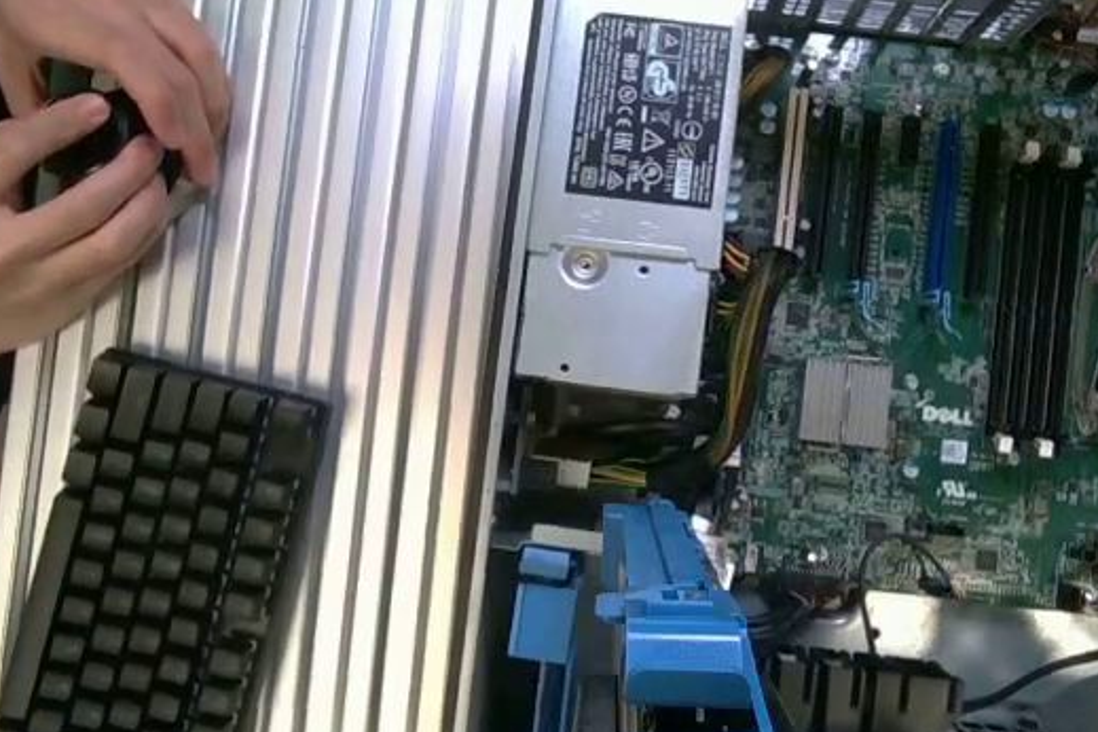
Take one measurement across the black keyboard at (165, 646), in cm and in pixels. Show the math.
Actual size ≈ 12.1 cm
Edge pixels: (24, 607), (252, 671)
Apparent size = √((252 − 24)² + (671 − 607)²) = 237 px
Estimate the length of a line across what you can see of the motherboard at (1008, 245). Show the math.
Actual size ≈ 28.2 cm
Edge pixels: (1008, 51), (1008, 601)
Apparent size = 601 − 51 = 550 px
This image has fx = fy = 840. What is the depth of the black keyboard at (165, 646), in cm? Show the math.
Depth = focal length × actual size ÷ apparent size = 840 × 12.1 ÷ 237 = 42.9 cm
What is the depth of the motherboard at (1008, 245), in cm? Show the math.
Depth = focal length × actual size ÷ apparent size = 840 × 28.2 ÷ 550 = 43.1 cm
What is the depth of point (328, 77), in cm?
45.4
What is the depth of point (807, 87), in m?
0.420
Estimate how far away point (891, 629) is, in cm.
42.6
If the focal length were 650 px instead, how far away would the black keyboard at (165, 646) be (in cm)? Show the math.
Depth = focal length × actual size ÷ apparent size = 650 × 12.1 ÷ 237 = 33.2 cm
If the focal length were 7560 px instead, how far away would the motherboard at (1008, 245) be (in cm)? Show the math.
Depth = focal length × actual size ÷ apparent size = 7560 × 28.2 ÷ 550 = 387.6 cm
